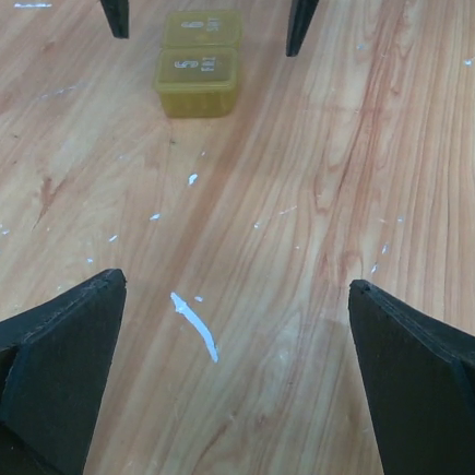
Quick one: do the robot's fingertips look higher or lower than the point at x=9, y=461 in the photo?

higher

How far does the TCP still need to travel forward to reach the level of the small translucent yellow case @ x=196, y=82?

roughly 10.4cm

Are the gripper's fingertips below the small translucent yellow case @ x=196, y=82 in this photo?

yes

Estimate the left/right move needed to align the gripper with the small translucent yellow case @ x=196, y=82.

left 2.2cm

